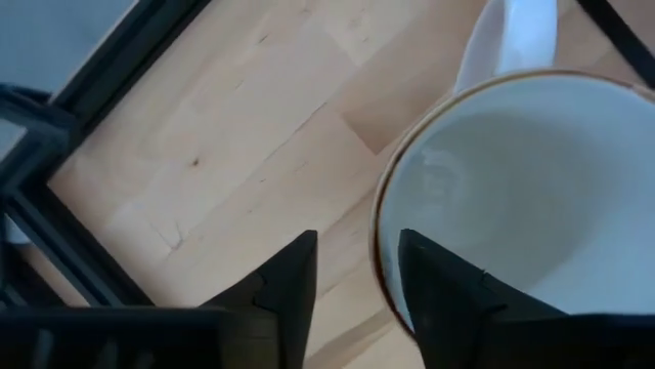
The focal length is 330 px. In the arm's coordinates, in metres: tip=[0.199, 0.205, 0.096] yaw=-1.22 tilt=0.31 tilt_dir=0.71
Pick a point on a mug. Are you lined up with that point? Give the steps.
Mug: at (567, 118)
Going straight down, the gripper lands at: (365, 210)
Offset right in the picture ~ 0.065 m
Offset up in the picture ~ 0.041 m
Picture right, in the arm's axes = (cos(yaw), sin(yaw)) = (cos(-1.22), sin(-1.22)) = (0.344, -0.939)
Picture up, in the arm's axes = (-sin(yaw), cos(yaw)) = (0.939, 0.344)
Move = offset right * picture right + offset up * picture up = 0.065 * (0.344, -0.939) + 0.041 * (0.939, 0.344) = (0.061, -0.047) m
New position = tip + move = (0.199, 0.205) + (0.061, -0.047) = (0.260, 0.158) m
Length of the move = sqrt(0.061**2 + (-0.047)**2) = 0.077 m
Lined up (within 0.02 m)? 0.077 >= 0.02, so no
